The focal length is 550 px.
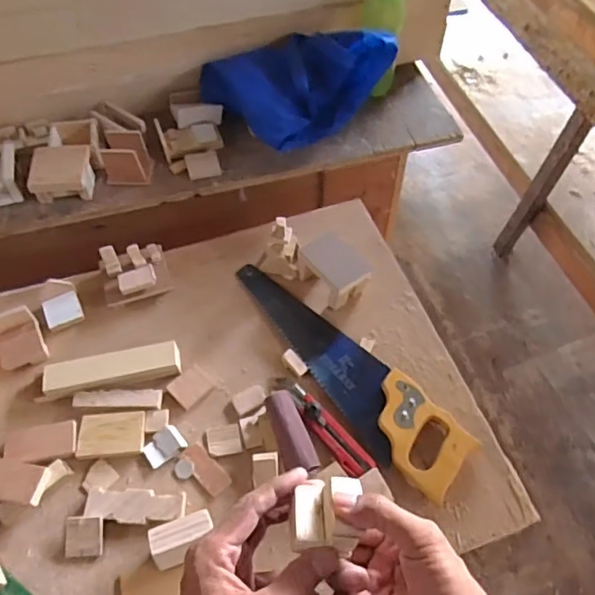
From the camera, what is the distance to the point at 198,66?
3.083 ft

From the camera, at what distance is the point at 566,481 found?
1.42 metres

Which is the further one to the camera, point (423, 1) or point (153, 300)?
point (423, 1)

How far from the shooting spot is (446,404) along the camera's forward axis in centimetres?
70.3

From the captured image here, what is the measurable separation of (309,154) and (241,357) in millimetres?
393

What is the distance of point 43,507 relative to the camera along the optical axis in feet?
2.08

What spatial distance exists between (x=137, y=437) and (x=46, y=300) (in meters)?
0.25

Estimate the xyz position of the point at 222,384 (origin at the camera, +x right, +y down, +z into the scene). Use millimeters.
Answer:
(-98, 113, 718)

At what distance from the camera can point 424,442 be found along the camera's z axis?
0.67m

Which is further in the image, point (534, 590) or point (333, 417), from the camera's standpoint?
point (534, 590)

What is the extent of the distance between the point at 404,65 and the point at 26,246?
2.754ft

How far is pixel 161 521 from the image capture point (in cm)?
61.7

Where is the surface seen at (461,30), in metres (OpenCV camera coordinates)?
(0.676, -1.102, 2.273)

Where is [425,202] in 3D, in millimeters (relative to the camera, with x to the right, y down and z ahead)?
(434, -323, 1876)

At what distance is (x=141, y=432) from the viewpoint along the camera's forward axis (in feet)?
2.21

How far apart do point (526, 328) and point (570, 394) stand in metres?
0.22

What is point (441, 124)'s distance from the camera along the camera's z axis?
3.183ft

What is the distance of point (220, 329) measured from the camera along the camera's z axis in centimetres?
76.7

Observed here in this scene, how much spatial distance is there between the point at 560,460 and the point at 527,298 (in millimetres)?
501

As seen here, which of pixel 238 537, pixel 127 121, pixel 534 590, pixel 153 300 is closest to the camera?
pixel 238 537

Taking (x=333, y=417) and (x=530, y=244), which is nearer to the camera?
(x=333, y=417)

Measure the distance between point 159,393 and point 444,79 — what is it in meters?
1.55

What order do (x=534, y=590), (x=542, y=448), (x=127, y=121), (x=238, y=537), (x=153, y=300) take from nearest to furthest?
(x=238, y=537), (x=153, y=300), (x=127, y=121), (x=534, y=590), (x=542, y=448)
